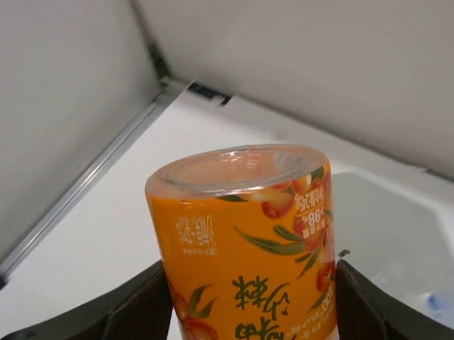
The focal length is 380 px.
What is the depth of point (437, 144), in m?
0.638
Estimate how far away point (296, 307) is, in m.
0.117
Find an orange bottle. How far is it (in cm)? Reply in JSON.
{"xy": [242, 214], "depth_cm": 10.0}
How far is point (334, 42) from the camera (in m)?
0.580
